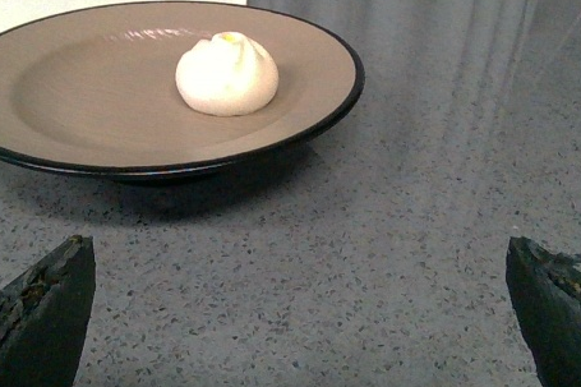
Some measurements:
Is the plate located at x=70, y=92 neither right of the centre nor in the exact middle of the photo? Yes
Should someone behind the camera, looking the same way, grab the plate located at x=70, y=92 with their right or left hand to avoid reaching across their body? Left
